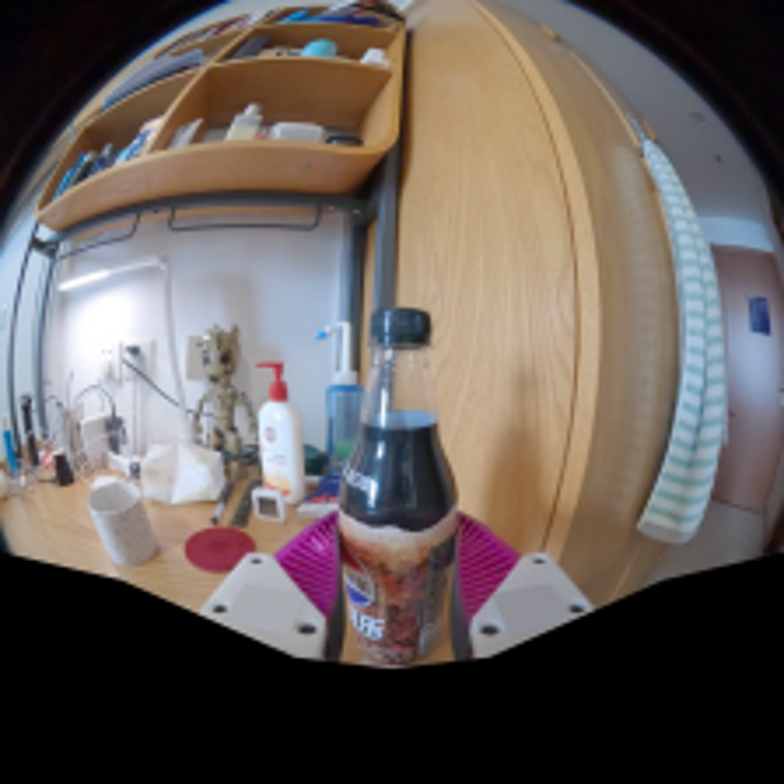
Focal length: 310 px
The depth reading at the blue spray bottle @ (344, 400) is 48.4 cm.
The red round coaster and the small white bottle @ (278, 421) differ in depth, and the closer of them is the red round coaster.
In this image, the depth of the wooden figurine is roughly 44.2 cm.
